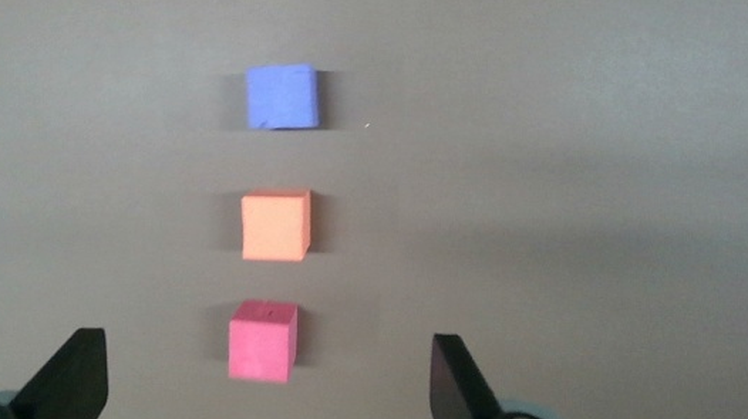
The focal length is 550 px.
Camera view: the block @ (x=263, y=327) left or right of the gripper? left
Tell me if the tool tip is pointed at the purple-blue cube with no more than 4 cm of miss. No
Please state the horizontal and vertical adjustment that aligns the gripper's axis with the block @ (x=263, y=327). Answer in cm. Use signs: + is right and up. [-3.0, -13.9]
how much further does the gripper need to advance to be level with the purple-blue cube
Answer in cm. 36.9
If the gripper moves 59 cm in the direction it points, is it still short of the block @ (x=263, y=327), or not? No
